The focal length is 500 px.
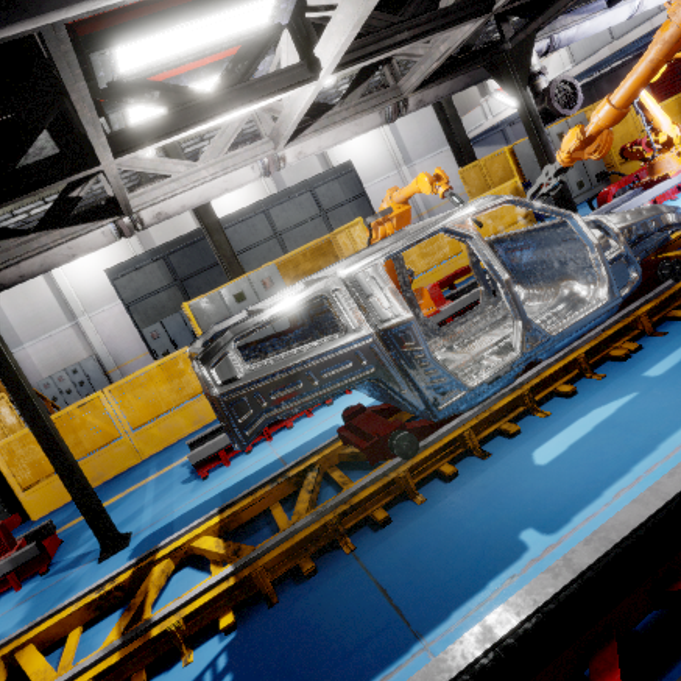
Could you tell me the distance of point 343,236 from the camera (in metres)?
11.7

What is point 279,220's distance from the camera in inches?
727

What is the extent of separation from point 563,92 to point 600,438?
605 centimetres

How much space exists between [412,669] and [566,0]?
748cm

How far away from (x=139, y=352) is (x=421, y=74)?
23277 millimetres

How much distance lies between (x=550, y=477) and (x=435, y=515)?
84cm

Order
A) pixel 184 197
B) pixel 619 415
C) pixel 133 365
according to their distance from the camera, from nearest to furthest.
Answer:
pixel 619 415 → pixel 184 197 → pixel 133 365

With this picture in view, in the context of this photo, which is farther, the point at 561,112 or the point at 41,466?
the point at 41,466

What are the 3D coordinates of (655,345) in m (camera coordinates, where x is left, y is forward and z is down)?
(-2.79, 4.53, 0.03)

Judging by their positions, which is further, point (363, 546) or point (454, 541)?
point (363, 546)

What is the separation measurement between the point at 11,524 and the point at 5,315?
69.9ft

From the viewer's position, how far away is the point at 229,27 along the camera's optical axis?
12.2 ft

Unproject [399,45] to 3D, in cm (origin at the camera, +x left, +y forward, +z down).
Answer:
(-55, 455, -274)

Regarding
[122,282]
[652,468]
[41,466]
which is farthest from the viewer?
[122,282]

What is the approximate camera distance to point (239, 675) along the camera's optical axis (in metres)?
3.07

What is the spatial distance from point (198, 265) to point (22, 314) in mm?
12599

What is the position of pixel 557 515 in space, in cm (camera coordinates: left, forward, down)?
(-131, 312, 106)

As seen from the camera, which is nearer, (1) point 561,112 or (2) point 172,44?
(2) point 172,44

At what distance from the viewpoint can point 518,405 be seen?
445 centimetres

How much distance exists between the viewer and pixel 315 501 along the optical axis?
4489 mm

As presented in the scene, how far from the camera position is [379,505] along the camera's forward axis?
3962 millimetres

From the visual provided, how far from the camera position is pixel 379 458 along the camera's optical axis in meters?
4.31

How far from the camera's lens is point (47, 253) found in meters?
5.59
